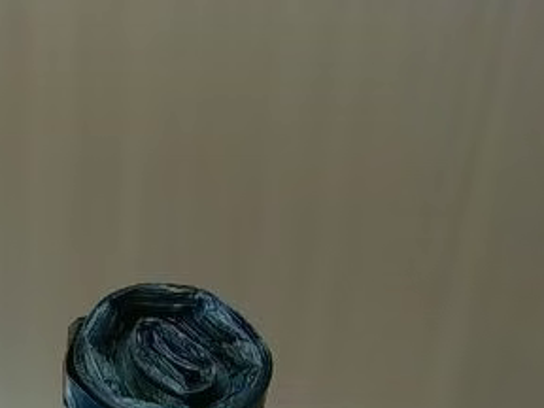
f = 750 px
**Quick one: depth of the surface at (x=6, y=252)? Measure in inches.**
I'd estimate 20.1 in.

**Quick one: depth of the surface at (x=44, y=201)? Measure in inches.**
I'd estimate 19.5 in.

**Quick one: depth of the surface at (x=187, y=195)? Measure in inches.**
I'd estimate 18.6 in.

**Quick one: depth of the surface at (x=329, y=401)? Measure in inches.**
I'd estimate 19.3 in.

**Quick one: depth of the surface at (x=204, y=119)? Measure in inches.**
I'd estimate 18.0 in.

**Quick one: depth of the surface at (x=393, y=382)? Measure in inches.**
I'd estimate 18.7 in.

